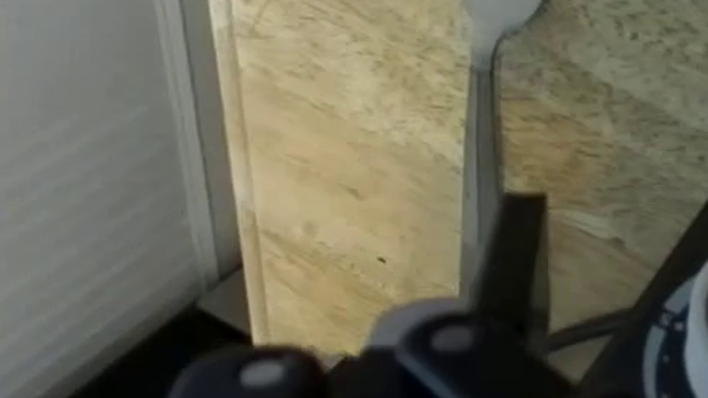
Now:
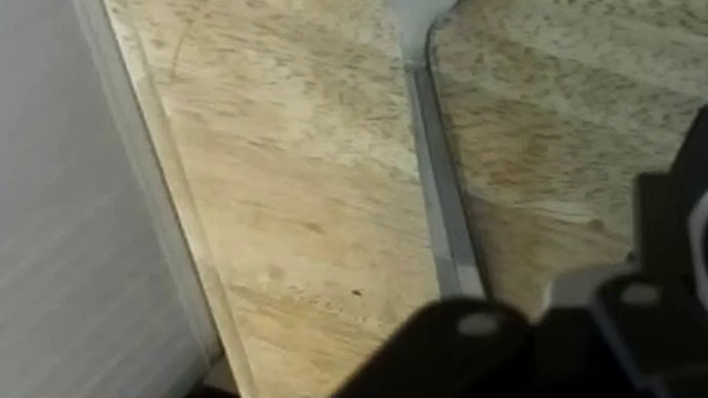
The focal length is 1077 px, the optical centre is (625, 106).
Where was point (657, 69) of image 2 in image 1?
[700, 114]
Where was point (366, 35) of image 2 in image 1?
[439, 31]
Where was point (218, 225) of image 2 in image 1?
[265, 174]
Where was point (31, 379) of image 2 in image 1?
[36, 272]
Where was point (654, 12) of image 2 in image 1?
out of view
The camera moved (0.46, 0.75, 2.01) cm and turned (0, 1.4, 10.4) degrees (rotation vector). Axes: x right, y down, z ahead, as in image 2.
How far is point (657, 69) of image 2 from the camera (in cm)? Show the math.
In image 1: (700, 114)
Lens distortion: small
Corrected for the turn = (700, 114) rotated by (0, -1.4, -10.4) degrees = (674, 103)
Shift in y = 103 - 69 = 34 px
Pixels from centre = 103 - 106 = -3 px
Depth = (focal length · move down - pixels from centre · move ahead) / shift = (1077 · 0.75 - (-3) · 2.01) / 34 = (807.75 - (-6.03)) / 34 = 813.78 / 34 = 23.9 cm
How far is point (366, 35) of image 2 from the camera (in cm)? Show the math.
In image 1: (439, 31)
Lens distortion: small
Corrected for the turn = (439, 31) rotated by (0, -1.4, -10.4) degrees = (401, 68)
Shift in x = 401 - 366 = 35 px
Pixels from centre = 401 - 625 = -224 px
Depth = (focal length · move right - pixels from centre · move ahead) / shift = (1077 · 0.46 - (-224) · 2.01) / 35 = (495.42 - (-450.24)) / 35 = 945.66 / 35 = 27.0 cm
